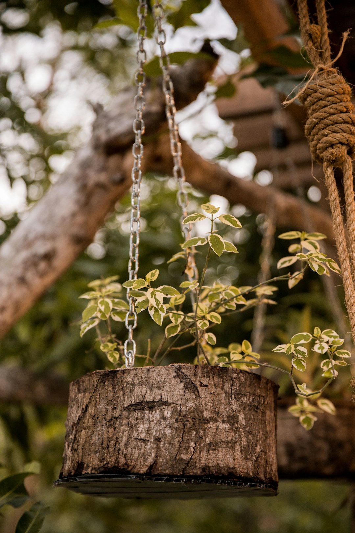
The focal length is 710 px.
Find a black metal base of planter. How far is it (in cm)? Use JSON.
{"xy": [162, 486], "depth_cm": 64.2}
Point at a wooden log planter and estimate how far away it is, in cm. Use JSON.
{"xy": [171, 433], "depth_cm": 61.6}
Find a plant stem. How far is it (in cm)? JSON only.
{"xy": [197, 300], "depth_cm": 69.2}
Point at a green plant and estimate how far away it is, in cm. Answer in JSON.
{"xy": [219, 308], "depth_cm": 78.3}
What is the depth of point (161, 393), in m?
0.623
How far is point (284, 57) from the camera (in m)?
1.015
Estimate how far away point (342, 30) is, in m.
0.822
